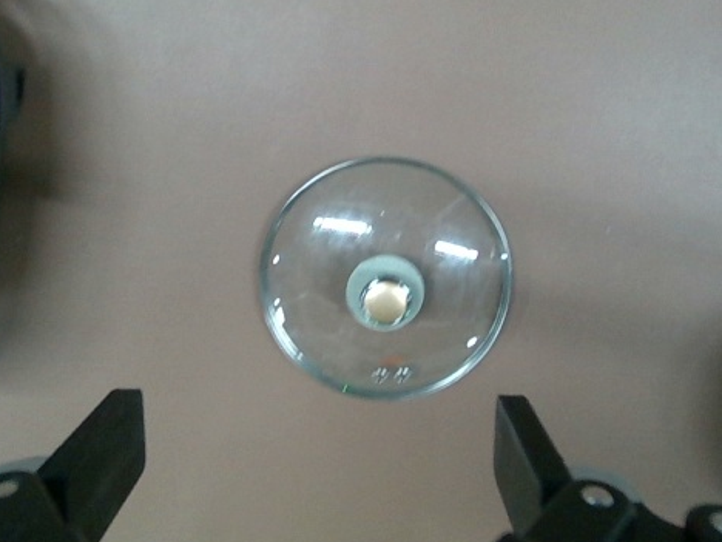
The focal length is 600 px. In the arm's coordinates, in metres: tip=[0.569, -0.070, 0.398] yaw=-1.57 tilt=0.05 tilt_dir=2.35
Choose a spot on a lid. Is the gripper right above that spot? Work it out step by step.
Lid: pixel (386, 260)
Where the gripper would land: (362, 214)
Error right in the image ≈ 0.021 m
Error up in the image ≈ -0.039 m
Image right, in the arm's axes = (cos(yaw), sin(yaw)) = (cos(-1.57), sin(-1.57)) = (0.001, -1.000)
Image up, in the arm's axes = (-sin(yaw), cos(yaw)) = (1.000, 0.001)
Move = error right × image right + error up × image up = 0.021 × (0.001, -1.000) + (-0.039) × (1.000, 0.001) = (-0.039, -0.021) m
New position = tip + move = (0.569, -0.070) + (-0.039, -0.021) = (0.530, -0.091) m
Length of the move = √((-0.039)² + (-0.021)²) = 0.044 m
Lined up (within 0.02 m)? 0.044 ≥ 0.02, so no
